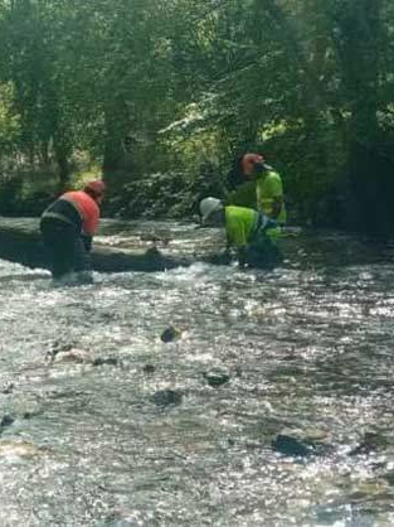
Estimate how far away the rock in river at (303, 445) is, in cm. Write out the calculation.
Endpoints: (270, 443), (327, 450)
Actual size ≈ 40.4 cm
Size in the image = √((327 − 270)² + (450 − 443)²) = 57 px
Focal length ≈ 1050 px
Distance = focal length × actual size / size in the image = 1050 × 40.4 / 57 = 744.2 cm
